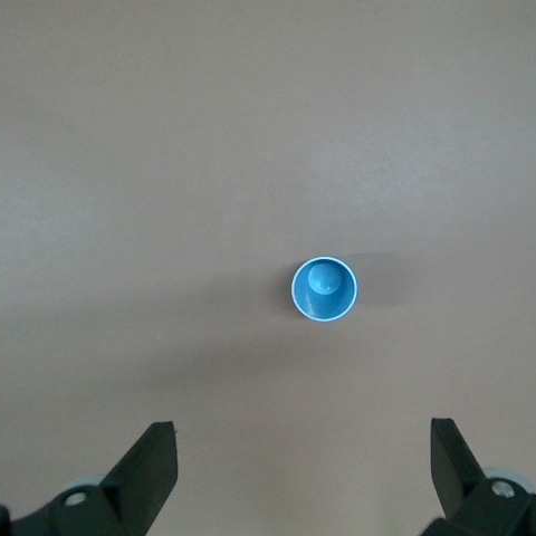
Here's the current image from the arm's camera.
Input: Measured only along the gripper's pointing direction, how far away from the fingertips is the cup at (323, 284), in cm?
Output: 44.3
